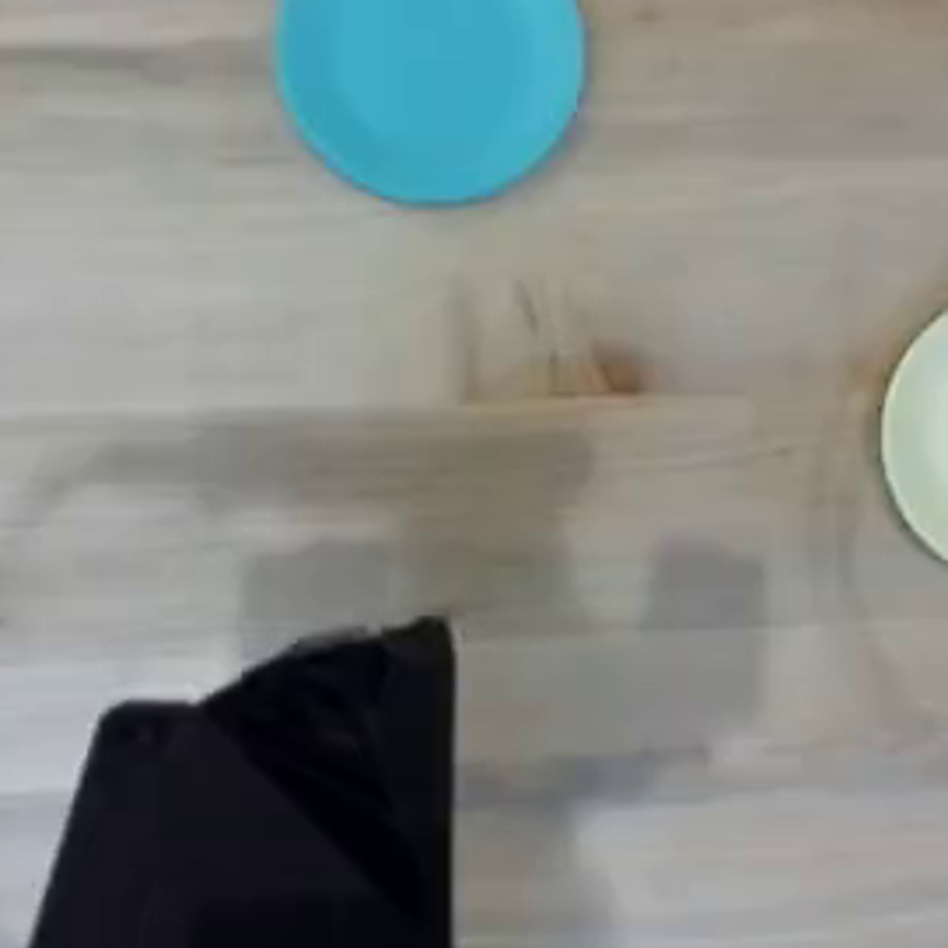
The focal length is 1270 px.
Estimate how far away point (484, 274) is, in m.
0.48
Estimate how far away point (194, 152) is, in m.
0.47
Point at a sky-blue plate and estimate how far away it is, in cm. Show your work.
Position in the image: (432, 15)
Endpoints: (277, 60), (585, 67)
Size in the image = sqrt((585 - 277)**2 + (67 - 60)**2) = 308 px
Actual size ~ 11.4 cm
Depth = focal length * actual size / size in the image = 1270 * 11.4 / 308 = 47.0 cm
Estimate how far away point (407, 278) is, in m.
0.48
